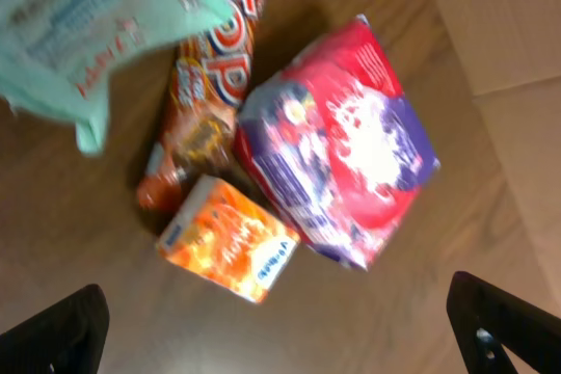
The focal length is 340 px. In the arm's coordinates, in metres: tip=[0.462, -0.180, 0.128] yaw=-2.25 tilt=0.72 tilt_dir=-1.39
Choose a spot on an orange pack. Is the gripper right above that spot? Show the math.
Orange pack: at (224, 239)
Going straight down, the gripper lands at: (173, 263)
Gap right in the image: about 0.028 m
Gap up in the image: about 0.013 m
Image right, in the arm's axes = (cos(yaw), sin(yaw)) = (cos(-2.25), sin(-2.25)) = (-0.628, -0.778)
Image up, in the arm's axes = (-sin(yaw), cos(yaw)) = (0.778, -0.628)
Move = gap right * image right + gap up * image up = 0.028 * (-0.628, -0.778) + 0.013 * (0.778, -0.628) = (-0.007, -0.030) m
Target = tip + move = (0.462, -0.180) + (-0.007, -0.030) = (0.455, -0.210) m
Distance to move = sqrt((-0.007)^2 + (-0.030)^2) = 0.031 m
Lined up (within 0.02 m)? 0.031 >= 0.02, so no
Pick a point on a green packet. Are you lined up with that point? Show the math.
Green packet: at (42, 48)
Going straight down, the gripper lands at: (173, 263)
Gap right in the image: about -0.068 m
Gap up in the image: about 0.103 m
Image right, in the arm's axes = (cos(yaw), sin(yaw)) = (cos(-2.25), sin(-2.25)) = (-0.628, -0.778)
Image up, in the arm's axes = (-sin(yaw), cos(yaw)) = (0.778, -0.628)
Move = gap right * image right + gap up * image up = -0.068 * (-0.628, -0.778) + 0.103 * (0.778, -0.628) = (0.123, -0.012) m
Target = tip + move = (0.462, -0.180) + (0.123, -0.012) = (0.585, -0.192) m
Distance to move = sqrt(0.123^2 + (-0.012)^2) = 0.124 m
Lined up (within 0.02 m)? 0.124 >= 0.02, so no
